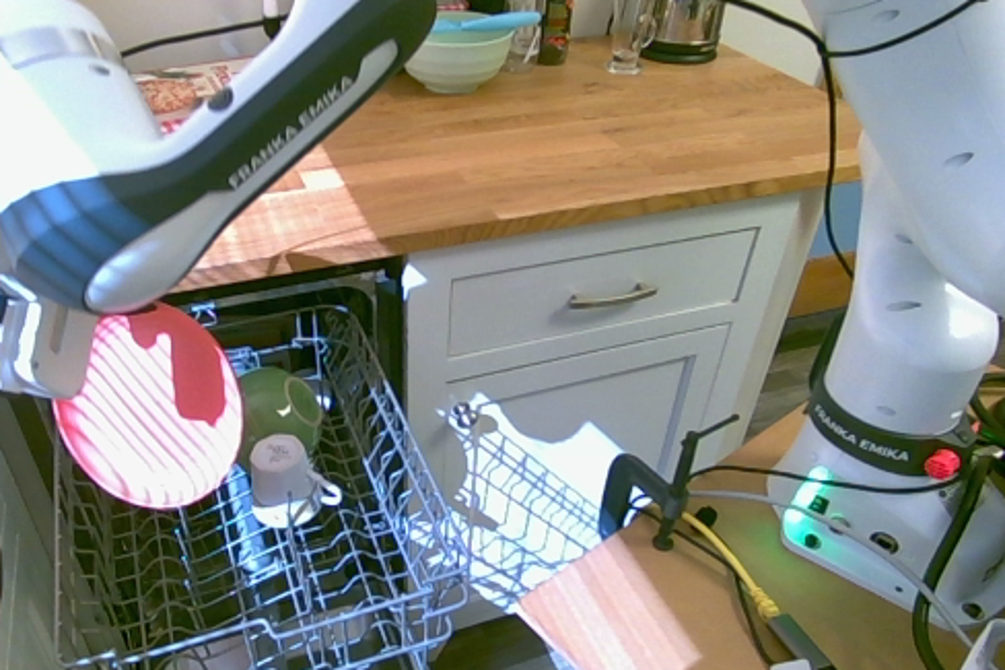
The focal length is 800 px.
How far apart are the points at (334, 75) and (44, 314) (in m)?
0.289
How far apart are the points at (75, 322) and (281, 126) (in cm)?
27.9
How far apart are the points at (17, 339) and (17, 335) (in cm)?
0.3
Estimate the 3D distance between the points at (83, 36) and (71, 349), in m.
0.244
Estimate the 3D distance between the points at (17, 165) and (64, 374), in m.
0.229
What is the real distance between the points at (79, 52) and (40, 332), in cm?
21.2
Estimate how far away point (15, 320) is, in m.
0.533
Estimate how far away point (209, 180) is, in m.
0.386
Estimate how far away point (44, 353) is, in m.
0.553
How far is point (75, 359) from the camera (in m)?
0.588
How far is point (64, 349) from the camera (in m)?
0.575
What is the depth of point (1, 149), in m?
0.388
